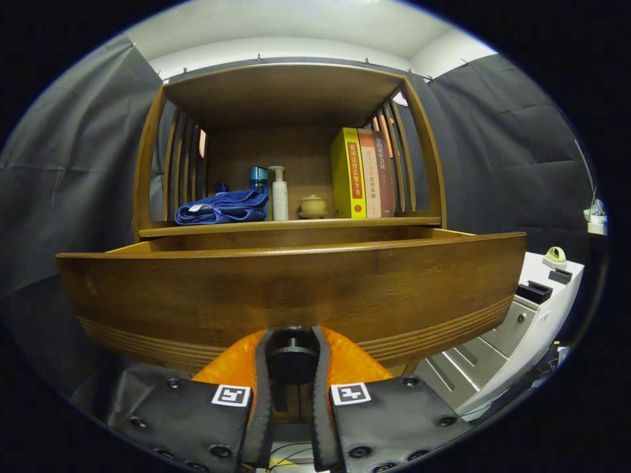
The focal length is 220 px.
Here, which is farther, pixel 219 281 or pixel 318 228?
pixel 318 228

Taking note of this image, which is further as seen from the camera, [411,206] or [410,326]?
[411,206]

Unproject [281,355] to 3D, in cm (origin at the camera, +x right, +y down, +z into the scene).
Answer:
(-1.7, 7.7, 10.3)

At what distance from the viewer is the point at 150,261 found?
120mm

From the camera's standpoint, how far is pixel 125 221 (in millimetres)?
760

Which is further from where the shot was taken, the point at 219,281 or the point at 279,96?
the point at 279,96

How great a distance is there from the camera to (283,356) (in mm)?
102

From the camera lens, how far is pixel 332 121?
673 mm

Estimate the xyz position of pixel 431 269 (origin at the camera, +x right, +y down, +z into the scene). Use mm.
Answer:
(90, 27, 147)

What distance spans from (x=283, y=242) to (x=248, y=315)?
0.762ft

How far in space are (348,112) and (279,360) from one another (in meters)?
0.759

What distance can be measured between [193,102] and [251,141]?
11.32 inches

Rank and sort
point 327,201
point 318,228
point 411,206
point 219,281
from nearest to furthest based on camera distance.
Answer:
point 219,281, point 318,228, point 411,206, point 327,201

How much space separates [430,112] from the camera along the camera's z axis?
46.69 inches

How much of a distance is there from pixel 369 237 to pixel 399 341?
0.822 feet

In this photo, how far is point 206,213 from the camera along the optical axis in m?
0.419

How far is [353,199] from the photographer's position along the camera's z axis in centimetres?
54.5

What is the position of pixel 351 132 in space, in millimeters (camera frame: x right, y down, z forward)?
(111, -340, 543)

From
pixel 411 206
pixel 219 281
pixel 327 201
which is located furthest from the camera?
pixel 327 201

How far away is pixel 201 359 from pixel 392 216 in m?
0.550

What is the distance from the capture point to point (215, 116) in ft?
1.797

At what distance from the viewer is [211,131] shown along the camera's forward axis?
652 millimetres
